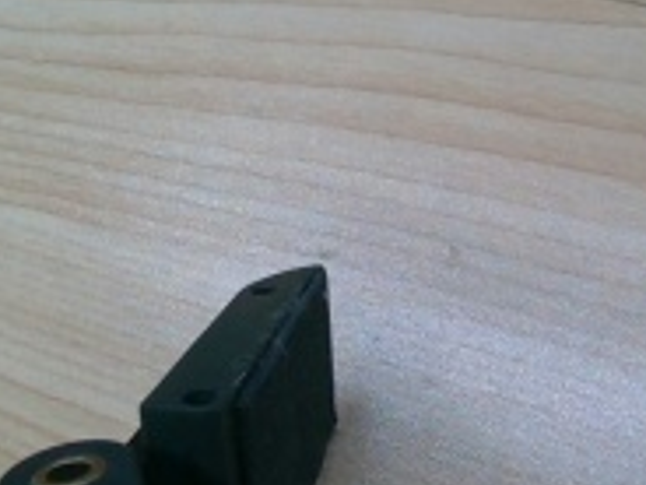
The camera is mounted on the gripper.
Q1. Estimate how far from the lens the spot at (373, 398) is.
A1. 11.3 cm

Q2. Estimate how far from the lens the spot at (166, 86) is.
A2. 15.3 cm

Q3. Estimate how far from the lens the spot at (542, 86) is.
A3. 14.0 cm

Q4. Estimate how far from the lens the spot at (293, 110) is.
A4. 14.5 cm

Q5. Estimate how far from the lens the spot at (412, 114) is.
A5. 14.1 cm

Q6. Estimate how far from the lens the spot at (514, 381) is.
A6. 11.0 cm

